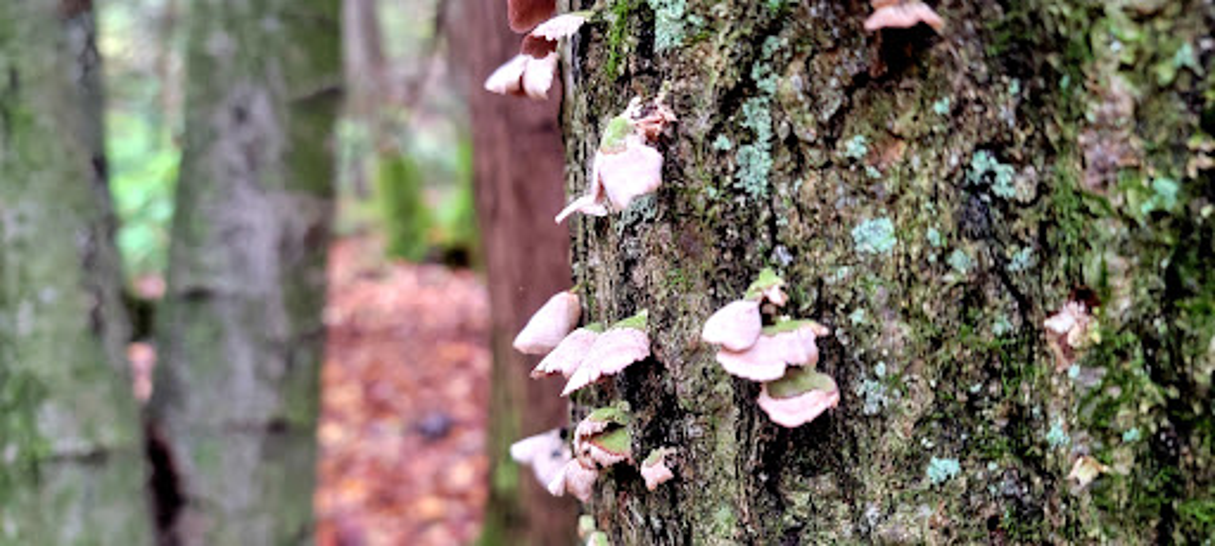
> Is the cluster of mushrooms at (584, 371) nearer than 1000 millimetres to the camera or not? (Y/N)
Y.
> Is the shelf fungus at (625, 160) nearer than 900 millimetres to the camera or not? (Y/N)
Y.
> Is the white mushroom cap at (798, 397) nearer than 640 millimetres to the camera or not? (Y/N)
Y.
